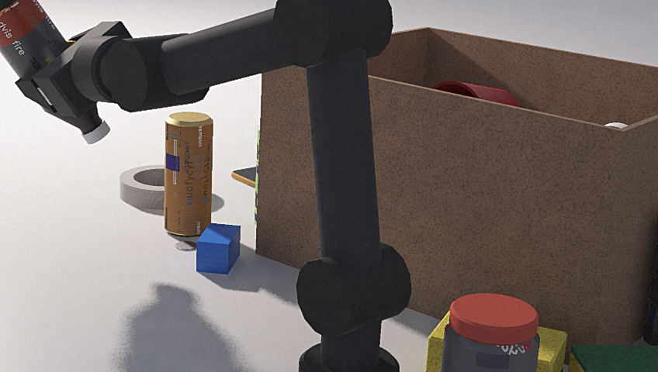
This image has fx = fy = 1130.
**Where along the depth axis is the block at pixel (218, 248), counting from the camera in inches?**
45.5 inches

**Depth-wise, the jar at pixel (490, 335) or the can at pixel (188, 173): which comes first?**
the jar

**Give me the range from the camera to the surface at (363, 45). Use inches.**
33.3 inches

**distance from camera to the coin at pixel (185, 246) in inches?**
48.4 inches

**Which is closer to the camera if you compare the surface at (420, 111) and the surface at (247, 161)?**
the surface at (420, 111)

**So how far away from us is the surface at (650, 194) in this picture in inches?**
39.4 inches

